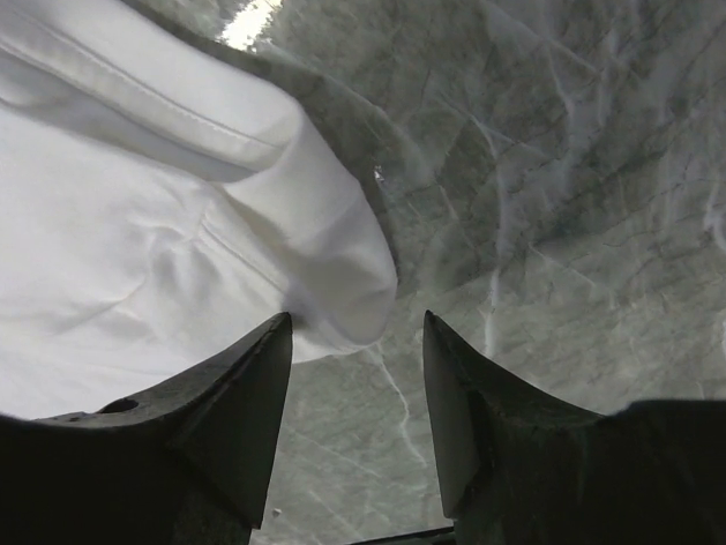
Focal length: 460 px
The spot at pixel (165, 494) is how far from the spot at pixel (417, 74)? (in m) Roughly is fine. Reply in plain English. distance from the spot at pixel (417, 74) to the spot at pixel (165, 494) is roughly 0.10m
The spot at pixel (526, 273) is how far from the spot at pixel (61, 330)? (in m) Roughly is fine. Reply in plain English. distance from the spot at pixel (61, 330) to the spot at pixel (526, 273) is roughly 0.18m
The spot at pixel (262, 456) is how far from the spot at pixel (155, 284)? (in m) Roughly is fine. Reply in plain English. distance from the spot at pixel (155, 284) to the spot at pixel (262, 456) is roughly 0.08m
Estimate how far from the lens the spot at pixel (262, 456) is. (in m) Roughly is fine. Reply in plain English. The distance between the lens and the spot at pixel (262, 456) is 0.11m.
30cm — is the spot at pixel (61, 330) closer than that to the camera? Yes
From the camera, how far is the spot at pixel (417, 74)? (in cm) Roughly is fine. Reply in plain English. From where the picture was taken, the spot at pixel (417, 74) is about 11cm away.
